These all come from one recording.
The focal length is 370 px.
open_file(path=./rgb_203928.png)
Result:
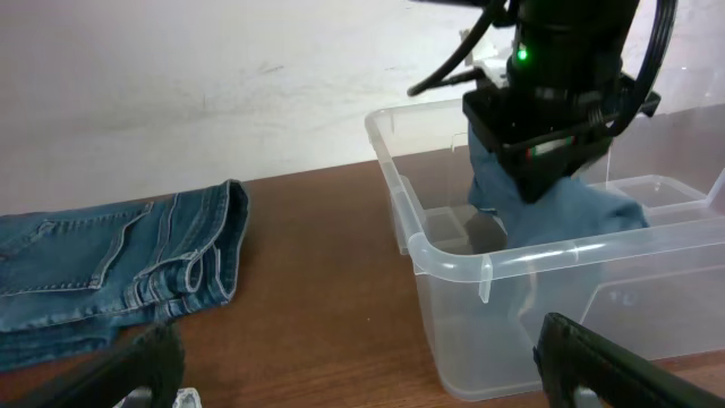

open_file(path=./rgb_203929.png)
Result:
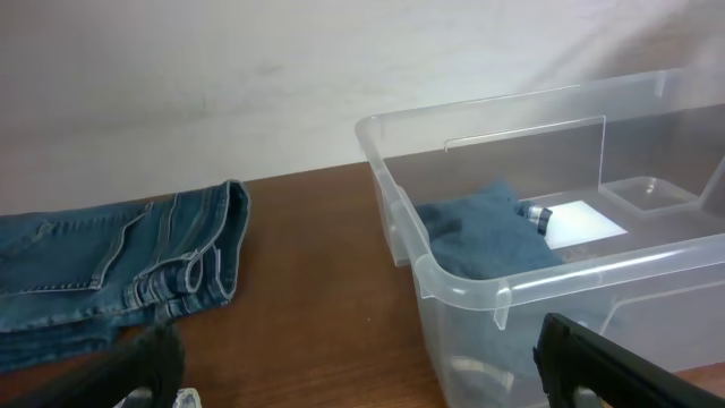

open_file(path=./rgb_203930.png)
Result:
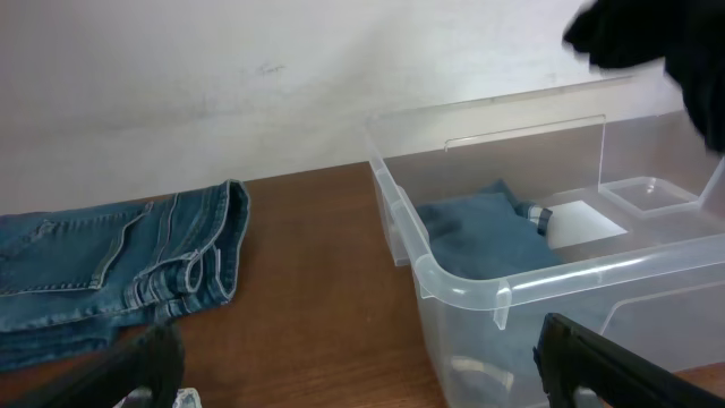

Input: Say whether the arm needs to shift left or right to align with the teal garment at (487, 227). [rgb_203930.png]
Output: Right
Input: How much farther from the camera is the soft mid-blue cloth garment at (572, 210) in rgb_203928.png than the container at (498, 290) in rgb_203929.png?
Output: 11 cm
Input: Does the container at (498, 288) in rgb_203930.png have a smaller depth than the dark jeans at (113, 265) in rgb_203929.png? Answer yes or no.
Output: Yes
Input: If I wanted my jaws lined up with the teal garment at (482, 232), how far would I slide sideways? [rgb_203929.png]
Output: 10 cm to the right
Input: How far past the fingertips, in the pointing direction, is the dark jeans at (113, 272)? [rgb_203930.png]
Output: About 22 cm
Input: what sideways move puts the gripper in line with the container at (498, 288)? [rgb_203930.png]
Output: 5 cm to the right
